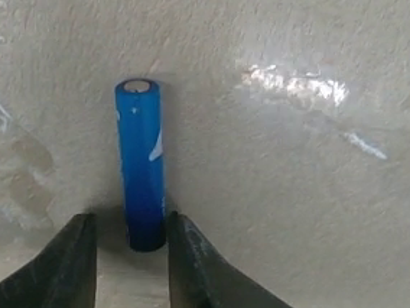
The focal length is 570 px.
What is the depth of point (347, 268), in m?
0.155
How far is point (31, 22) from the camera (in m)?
0.126
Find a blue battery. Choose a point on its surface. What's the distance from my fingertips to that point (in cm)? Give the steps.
Where the fingertips would meet: at (131, 227), depth ≈ 14.9 cm
Blue battery: at (140, 167), depth ≈ 13.4 cm
Forward = object depth - fingertip depth = 13.4 - 14.9 = -1.5 cm
Right of the fingertips ≈ 0.2 cm
Down from the fingertips ≈ -1.6 cm
Total distance = √(forward² + right² + down²) = √((-1.5)² + 0.2² + (-1.6)²) = 2.2 cm
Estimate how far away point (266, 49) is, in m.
0.128
